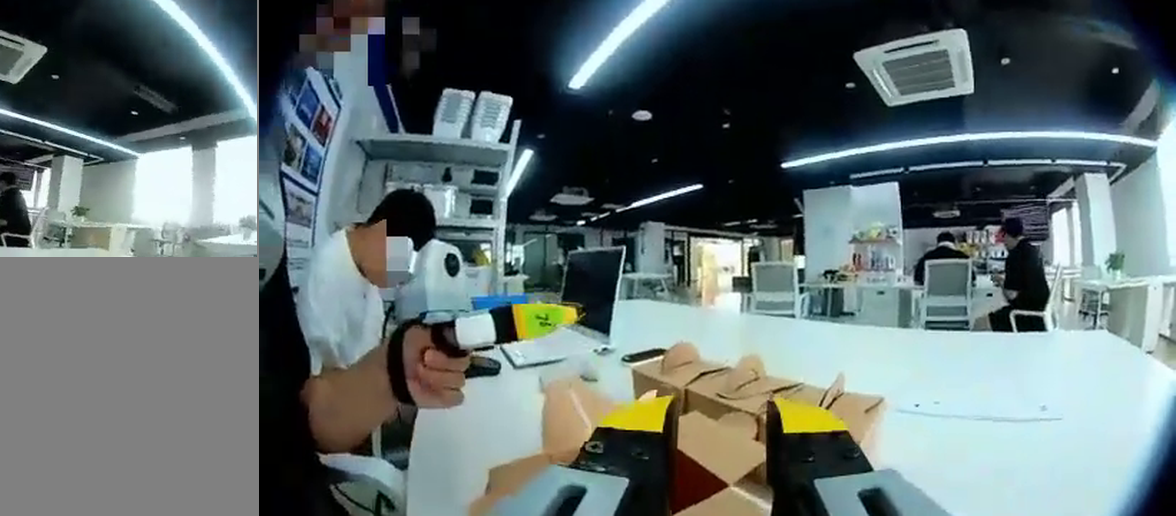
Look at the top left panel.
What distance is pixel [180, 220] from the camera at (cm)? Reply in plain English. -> The camera sees pixel [180, 220] at a depth of 462.9cm.
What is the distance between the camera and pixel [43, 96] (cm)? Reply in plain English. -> Relative to the camera, pixel [43, 96] sits at a depth of 343.2cm.
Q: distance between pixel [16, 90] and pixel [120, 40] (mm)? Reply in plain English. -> Straight-line distance, pixel [16, 90] to pixel [120, 40]: 1734mm.
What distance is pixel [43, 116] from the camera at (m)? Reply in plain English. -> Relative to the camera, pixel [43, 116] sits at a depth of 4.077m.
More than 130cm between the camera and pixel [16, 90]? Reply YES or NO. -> YES
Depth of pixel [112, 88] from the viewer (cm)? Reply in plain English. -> The distance from the camera to pixel [112, 88] is 335.2cm.
